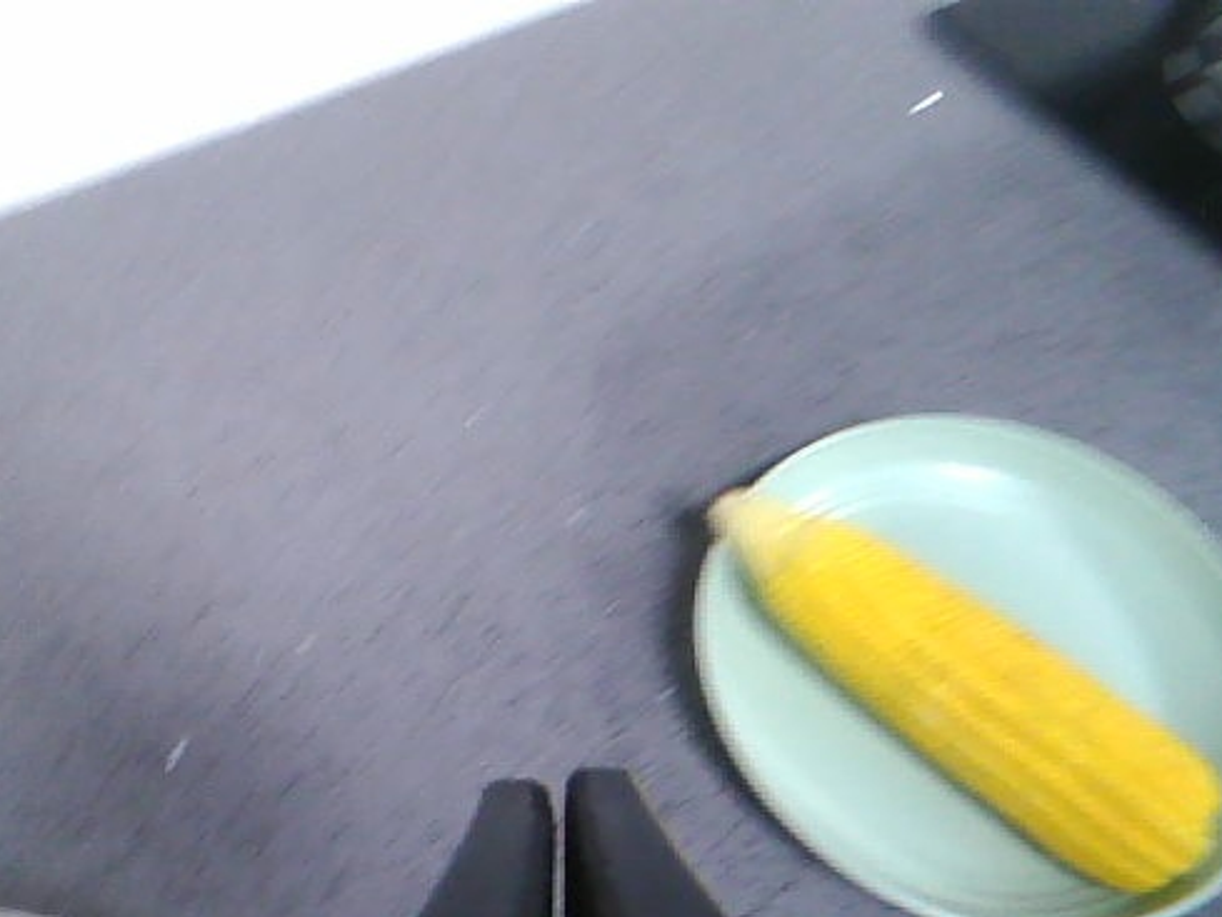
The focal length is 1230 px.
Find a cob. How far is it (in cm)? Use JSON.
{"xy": [1088, 775], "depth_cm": 36.6}
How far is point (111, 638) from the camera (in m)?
0.43
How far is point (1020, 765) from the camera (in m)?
0.37
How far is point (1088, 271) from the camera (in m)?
0.56
